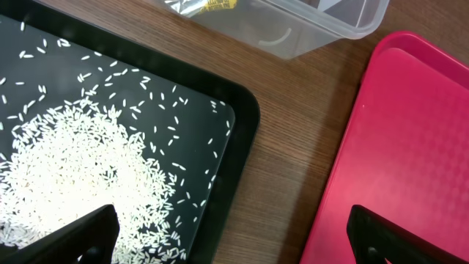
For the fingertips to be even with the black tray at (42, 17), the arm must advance 11.9 cm.
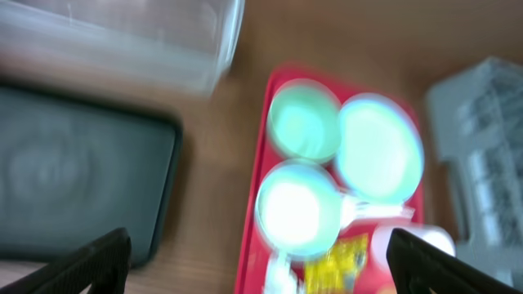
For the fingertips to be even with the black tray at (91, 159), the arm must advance 20.1 cm.
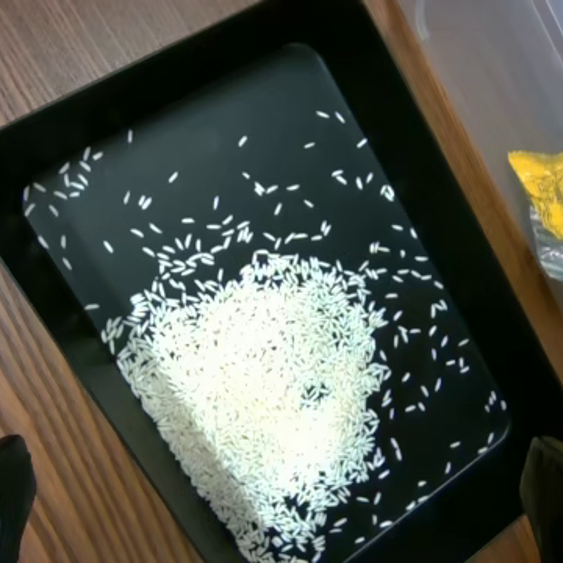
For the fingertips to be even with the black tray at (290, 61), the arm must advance 20.8 cm.
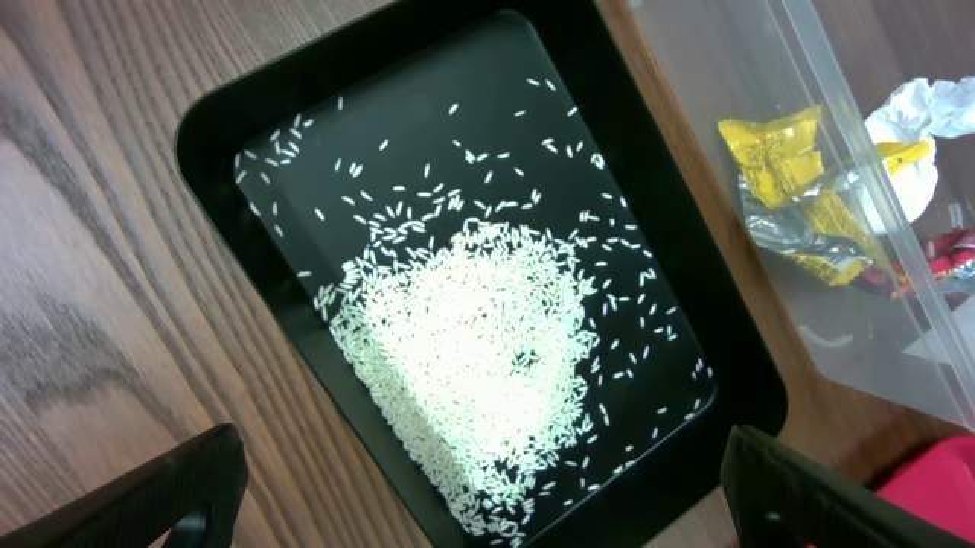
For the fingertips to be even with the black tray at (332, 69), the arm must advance 16.1 cm.
